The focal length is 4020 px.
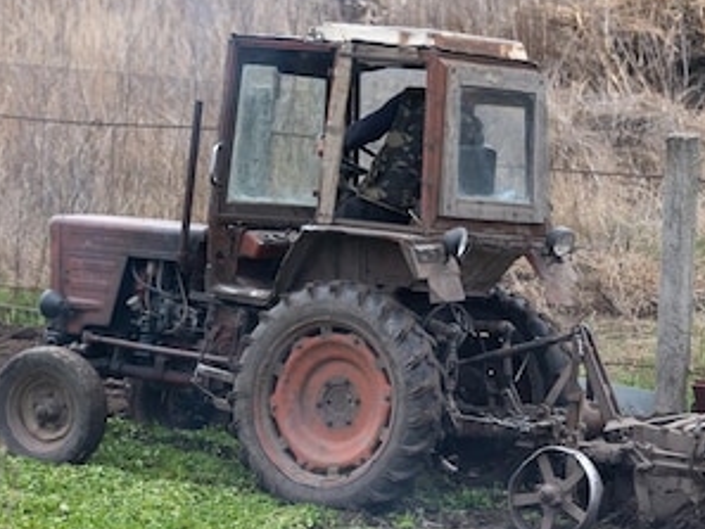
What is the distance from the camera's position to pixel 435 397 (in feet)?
53.1

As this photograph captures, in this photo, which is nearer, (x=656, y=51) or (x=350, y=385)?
(x=350, y=385)

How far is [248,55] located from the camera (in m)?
17.5

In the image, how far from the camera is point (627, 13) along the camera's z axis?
3108cm

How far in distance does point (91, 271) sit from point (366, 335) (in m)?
2.84

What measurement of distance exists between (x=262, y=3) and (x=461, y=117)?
51.3 ft

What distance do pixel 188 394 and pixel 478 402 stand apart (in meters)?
2.44

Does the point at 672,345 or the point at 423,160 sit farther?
the point at 672,345

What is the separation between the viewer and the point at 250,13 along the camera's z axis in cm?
3192

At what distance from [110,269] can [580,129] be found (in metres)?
9.52

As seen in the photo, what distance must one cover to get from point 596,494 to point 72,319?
411 centimetres

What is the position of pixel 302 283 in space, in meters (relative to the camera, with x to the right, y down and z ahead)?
(-0.21, 0.08, 17.18)

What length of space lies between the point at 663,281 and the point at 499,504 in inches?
109

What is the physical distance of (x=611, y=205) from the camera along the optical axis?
82.5 feet

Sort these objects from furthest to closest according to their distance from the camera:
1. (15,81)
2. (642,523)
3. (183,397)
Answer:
(15,81)
(183,397)
(642,523)

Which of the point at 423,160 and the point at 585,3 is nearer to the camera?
the point at 423,160

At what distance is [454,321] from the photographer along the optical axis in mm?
17065

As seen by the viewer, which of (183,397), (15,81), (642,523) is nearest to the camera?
(642,523)

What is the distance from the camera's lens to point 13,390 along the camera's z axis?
18289 millimetres

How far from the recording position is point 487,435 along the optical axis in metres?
16.4

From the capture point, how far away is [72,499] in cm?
1630

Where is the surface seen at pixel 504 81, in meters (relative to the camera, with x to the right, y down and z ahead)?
(0.64, -0.77, 16.99)

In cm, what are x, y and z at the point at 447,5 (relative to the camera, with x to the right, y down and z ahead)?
(77, -210, 3255)
